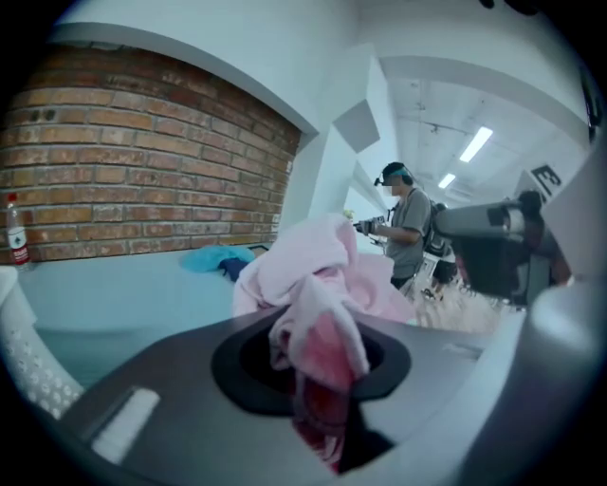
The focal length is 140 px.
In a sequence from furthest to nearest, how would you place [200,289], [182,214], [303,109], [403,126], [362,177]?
[403,126] → [362,177] → [303,109] → [182,214] → [200,289]

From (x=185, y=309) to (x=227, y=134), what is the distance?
23.92 inches

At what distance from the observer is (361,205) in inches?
79.09

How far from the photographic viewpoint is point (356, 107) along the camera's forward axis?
54.6cm

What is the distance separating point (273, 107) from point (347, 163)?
0.57 m

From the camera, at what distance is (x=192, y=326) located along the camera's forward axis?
0.741ft

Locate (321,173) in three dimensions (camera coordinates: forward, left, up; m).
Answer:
(0.693, -0.083, 0.325)

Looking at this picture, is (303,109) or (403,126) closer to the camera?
(303,109)

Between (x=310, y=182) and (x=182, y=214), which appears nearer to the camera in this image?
(x=182, y=214)

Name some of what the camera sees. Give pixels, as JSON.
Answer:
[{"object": "pink cloth", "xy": [318, 286]}]

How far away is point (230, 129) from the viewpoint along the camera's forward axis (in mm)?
455

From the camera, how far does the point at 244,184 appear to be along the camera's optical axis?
599 mm

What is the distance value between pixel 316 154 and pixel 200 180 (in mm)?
553

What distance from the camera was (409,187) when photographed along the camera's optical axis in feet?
2.81

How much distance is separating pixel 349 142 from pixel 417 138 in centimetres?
289.5

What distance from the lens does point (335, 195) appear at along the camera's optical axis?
873mm

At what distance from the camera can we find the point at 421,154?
266.3 cm

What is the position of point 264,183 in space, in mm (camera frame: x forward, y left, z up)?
(679, 203, 267)
